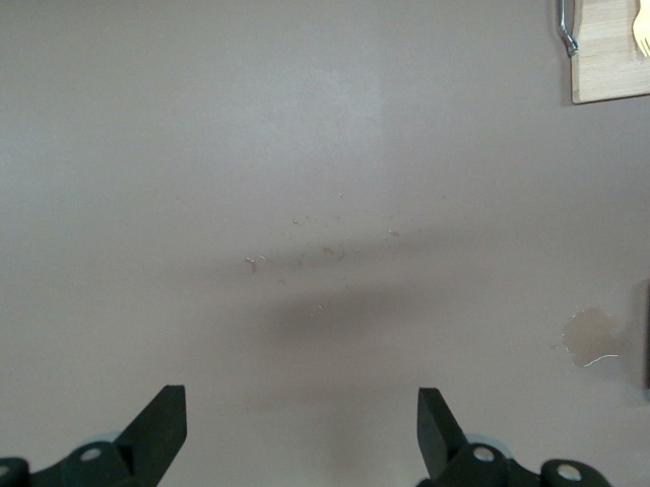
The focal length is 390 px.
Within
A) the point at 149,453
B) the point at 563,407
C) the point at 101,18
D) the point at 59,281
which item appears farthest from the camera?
the point at 563,407

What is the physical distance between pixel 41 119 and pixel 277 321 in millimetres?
417

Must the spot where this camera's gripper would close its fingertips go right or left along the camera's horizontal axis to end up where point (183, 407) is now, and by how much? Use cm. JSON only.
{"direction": "left", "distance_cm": 4.8}

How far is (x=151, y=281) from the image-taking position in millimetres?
560

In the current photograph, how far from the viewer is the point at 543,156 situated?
530 mm

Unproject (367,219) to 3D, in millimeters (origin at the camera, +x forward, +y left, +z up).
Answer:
(545, -54, 39)

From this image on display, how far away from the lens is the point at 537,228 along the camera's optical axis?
549 millimetres

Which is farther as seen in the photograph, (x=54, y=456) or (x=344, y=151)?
(x=54, y=456)

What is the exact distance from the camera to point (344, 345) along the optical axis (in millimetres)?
581

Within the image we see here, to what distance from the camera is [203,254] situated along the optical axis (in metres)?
0.553

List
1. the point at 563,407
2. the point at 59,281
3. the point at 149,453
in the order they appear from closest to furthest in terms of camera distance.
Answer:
the point at 149,453 → the point at 59,281 → the point at 563,407

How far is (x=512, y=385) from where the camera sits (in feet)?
1.954

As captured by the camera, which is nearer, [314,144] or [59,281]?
[314,144]

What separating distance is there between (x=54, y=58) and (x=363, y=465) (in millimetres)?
725

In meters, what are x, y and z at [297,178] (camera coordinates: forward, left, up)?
(0.533, 0.042, 0.095)

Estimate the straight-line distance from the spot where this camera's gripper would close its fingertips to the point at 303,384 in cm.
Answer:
45.2

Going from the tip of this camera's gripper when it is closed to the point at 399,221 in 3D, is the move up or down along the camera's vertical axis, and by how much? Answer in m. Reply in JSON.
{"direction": "up", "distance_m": 0.099}

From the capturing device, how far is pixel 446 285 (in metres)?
0.564

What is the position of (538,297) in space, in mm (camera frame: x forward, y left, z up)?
(569, -306, -73)

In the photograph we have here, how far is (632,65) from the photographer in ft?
1.639

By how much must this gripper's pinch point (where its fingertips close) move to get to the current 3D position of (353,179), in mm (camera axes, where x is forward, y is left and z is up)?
(370, -45, 156)

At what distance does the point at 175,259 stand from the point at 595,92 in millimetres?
606

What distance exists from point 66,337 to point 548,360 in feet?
2.361

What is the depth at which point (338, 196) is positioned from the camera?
539 millimetres

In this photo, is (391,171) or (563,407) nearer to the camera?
(391,171)

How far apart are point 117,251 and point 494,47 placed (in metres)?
0.576

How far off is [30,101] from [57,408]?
0.447 meters
